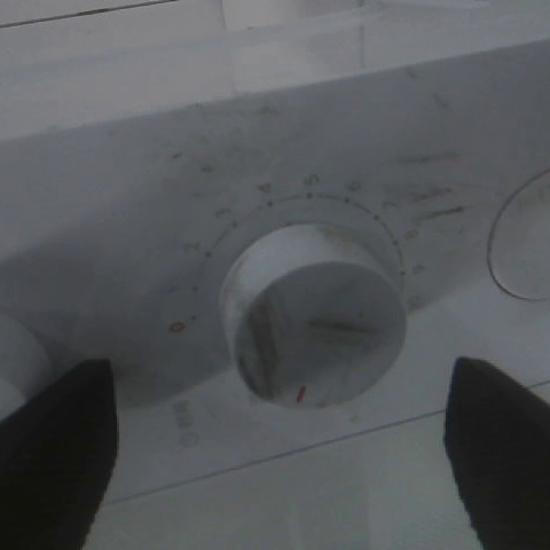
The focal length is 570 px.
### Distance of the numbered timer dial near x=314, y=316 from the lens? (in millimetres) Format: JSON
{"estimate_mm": 115}

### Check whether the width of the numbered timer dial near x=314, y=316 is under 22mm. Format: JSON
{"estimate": false}

